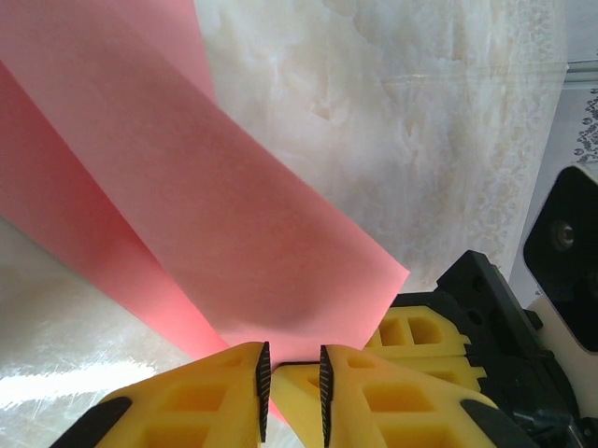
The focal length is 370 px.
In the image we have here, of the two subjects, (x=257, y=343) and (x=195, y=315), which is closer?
(x=257, y=343)

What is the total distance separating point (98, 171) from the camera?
0.287ft

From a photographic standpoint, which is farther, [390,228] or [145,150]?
[390,228]

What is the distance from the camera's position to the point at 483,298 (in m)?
0.143

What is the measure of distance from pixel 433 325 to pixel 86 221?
4.50 inches

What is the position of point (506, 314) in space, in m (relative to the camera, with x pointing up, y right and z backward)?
(-0.032, 0.079, -0.134)

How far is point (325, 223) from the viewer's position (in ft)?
0.324

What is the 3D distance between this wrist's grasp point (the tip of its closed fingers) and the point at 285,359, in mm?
25

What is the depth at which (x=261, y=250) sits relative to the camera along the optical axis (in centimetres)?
10.1

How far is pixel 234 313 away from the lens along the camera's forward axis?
0.358ft

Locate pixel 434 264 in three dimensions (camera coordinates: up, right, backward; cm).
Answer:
(-3.2, 12.1, -31.2)

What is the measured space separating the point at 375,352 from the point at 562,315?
2.29 inches

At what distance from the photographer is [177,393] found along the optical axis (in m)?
0.070

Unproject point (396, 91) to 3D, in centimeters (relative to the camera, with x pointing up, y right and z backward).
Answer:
(7.5, 5.7, -20.1)

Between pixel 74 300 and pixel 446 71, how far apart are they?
254 mm

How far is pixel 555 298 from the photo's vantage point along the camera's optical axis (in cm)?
11.9

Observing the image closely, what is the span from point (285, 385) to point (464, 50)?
0.869 feet

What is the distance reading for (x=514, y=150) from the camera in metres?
0.456

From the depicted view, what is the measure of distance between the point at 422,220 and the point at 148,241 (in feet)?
0.716

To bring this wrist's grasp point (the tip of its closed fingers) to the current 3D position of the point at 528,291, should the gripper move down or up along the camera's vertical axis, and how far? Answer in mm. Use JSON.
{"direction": "down", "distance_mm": 84}

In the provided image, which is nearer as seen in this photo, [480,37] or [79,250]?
[79,250]

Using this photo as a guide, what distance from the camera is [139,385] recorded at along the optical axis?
0.069 m

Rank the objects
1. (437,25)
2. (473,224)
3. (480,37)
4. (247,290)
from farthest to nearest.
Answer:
(473,224), (480,37), (437,25), (247,290)

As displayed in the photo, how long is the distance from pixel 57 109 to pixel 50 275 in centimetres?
4.0

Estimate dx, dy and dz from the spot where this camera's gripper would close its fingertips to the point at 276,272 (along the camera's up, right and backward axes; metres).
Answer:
(0.022, -0.006, -0.010)

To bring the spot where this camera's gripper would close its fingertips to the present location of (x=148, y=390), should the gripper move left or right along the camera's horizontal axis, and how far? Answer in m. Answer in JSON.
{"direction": "left", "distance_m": 0.027}

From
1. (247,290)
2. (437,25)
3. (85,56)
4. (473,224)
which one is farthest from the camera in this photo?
(473,224)
